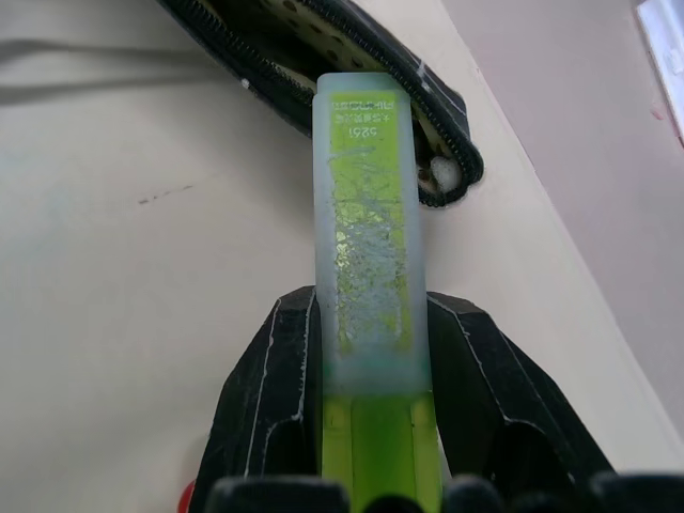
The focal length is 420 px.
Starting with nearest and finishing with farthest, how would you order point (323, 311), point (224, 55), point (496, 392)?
point (496, 392) < point (323, 311) < point (224, 55)

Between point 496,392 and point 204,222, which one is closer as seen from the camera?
point 496,392

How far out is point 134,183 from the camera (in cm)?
14.3

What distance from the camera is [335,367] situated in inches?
3.27

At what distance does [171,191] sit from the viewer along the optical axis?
0.15 metres

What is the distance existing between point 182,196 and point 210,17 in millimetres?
59

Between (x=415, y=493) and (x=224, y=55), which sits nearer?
(x=415, y=493)

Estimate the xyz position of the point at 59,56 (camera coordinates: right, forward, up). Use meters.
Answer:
(-0.097, 0.145, 0.070)

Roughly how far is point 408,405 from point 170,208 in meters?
0.10

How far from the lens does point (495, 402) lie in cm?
6.1

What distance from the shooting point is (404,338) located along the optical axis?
84 millimetres

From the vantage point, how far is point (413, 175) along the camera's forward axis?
0.316ft

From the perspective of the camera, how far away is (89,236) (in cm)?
13.2

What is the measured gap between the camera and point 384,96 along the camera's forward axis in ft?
0.34

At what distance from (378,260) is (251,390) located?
3.9cm

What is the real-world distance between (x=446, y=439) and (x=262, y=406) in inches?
1.43

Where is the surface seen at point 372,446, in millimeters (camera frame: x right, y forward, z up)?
(7, 81, -37)

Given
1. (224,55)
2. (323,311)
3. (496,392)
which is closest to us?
(496,392)

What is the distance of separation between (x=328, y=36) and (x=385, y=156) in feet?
0.19

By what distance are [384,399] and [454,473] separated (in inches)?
0.70

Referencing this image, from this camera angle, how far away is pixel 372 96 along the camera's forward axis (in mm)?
102

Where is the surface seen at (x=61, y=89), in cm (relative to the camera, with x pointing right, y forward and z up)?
(-9.4, 14.2, 5.7)

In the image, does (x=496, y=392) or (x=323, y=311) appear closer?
(x=496, y=392)
